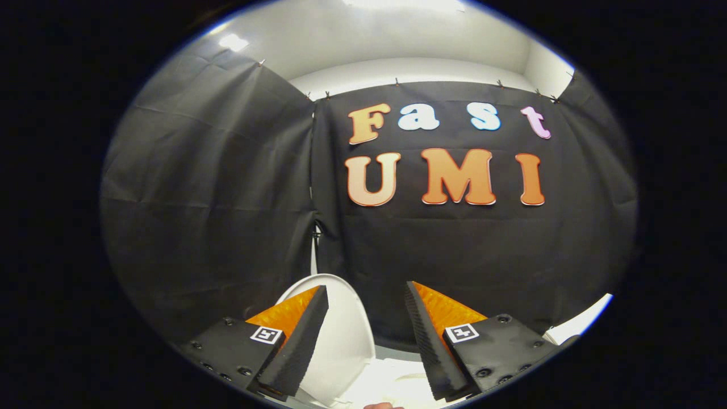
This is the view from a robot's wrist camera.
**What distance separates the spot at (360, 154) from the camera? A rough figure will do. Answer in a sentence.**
The estimated depth of the spot at (360, 154) from the camera is 44 in.

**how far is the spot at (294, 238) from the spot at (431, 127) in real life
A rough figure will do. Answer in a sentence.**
As the crow flies, the spot at (431, 127) to the spot at (294, 238) is 43 in.

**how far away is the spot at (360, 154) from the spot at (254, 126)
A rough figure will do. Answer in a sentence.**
A string stretched from the spot at (254, 126) to the spot at (360, 154) would measure 27 in.

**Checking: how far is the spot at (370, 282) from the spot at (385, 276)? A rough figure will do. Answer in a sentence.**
The distance from the spot at (370, 282) to the spot at (385, 276) is 5 in.

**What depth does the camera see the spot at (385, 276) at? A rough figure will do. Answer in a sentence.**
The estimated depth of the spot at (385, 276) from the camera is 40 in.

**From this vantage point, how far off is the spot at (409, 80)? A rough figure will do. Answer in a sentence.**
The spot at (409, 80) sits 41 in from the camera.

